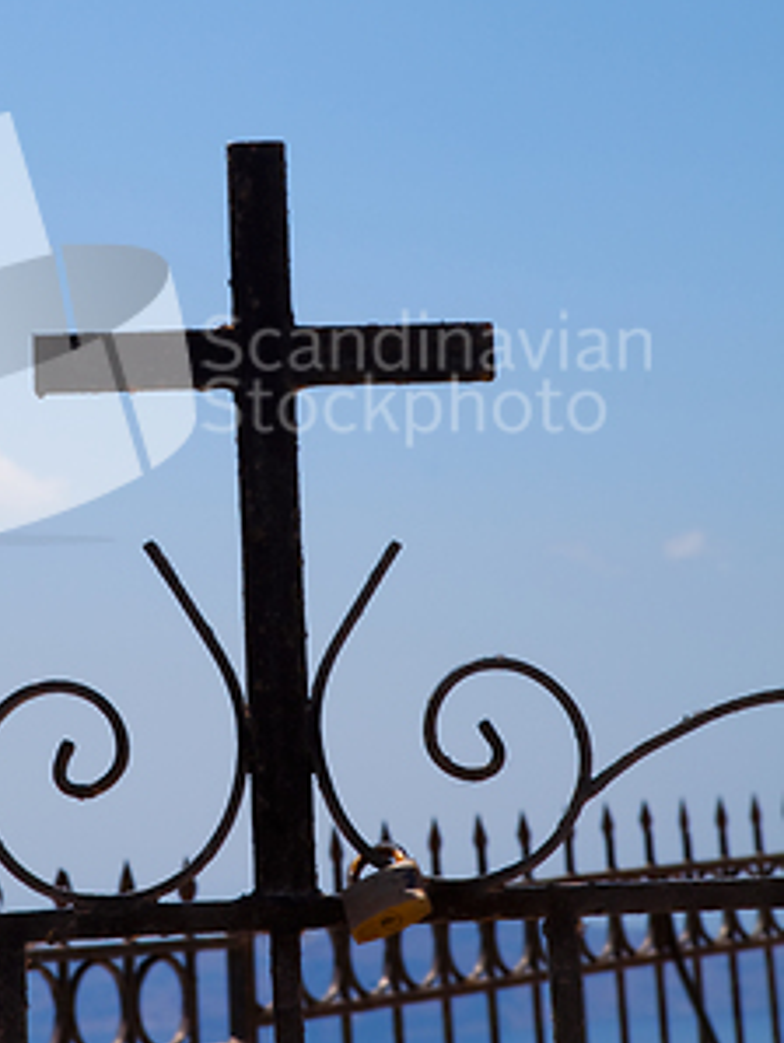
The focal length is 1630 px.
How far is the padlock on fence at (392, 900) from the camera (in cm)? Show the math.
Edges: (359, 855), (382, 939)
Physical span ~ 15.6 cm
Apparent span = sqrt((382 - 359)**2 + (939 - 855)**2) = 87 px
Depth = focal length * physical span / apparent span = 1630 * 15.6 / 87 = 292.3 cm
